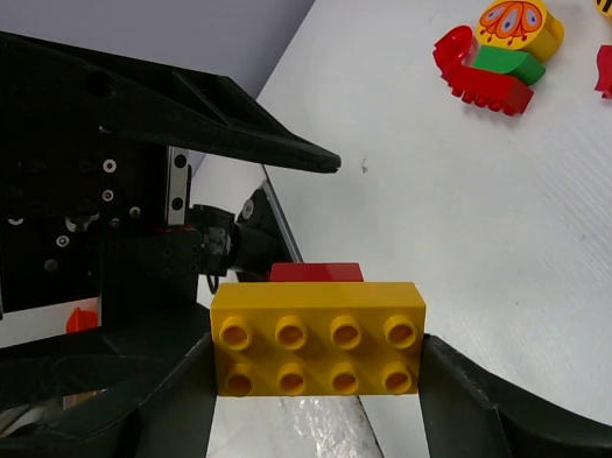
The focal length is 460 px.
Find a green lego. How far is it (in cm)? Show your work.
Position in the image: (501, 61)
Endpoints: (479, 52), (543, 74)
Size in the image = sqrt((543 - 479)**2 + (74 - 52)**2) = 68 px
Real size ~ 5.4 cm
Distance from the camera = focal length * real size / size in the image = 460 * 5.4 / 68 = 36.5 cm
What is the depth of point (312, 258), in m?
0.568
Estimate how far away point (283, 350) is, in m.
0.135
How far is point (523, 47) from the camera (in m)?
0.353
